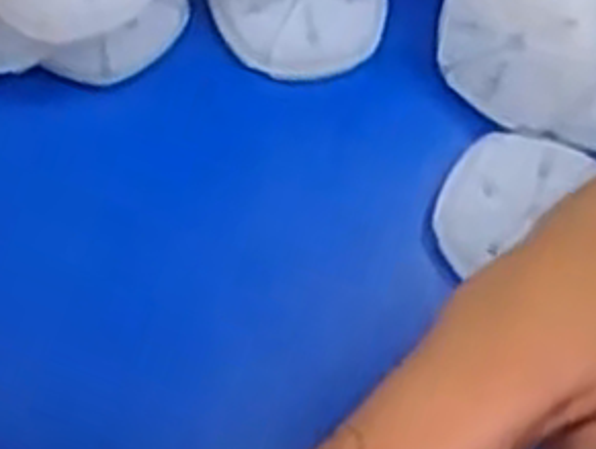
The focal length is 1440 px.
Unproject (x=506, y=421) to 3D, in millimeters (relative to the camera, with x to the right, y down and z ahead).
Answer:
(29, 27, 202)

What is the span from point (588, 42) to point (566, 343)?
11.2 cm

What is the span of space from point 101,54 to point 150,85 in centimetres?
1.9

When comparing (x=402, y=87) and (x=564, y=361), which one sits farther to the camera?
(x=402, y=87)

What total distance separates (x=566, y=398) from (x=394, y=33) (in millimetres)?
135

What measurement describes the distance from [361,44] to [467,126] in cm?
2.9

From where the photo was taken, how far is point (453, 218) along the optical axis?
0.995ft

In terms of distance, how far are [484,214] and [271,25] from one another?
61mm

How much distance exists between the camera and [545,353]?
203 mm

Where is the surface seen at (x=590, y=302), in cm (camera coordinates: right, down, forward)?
(4.1, 1.1, 20.5)

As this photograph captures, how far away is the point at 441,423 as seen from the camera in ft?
0.662

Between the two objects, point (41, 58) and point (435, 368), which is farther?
point (41, 58)

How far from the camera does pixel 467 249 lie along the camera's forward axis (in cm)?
30.2

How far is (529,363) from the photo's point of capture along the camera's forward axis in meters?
0.203

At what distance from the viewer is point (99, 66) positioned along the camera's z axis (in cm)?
30.3

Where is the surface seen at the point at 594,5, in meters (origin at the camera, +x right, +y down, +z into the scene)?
(0.060, -0.045, 0.298)

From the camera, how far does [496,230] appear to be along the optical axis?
11.93 inches

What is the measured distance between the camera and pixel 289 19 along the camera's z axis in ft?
1.031

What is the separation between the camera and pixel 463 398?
0.667 ft
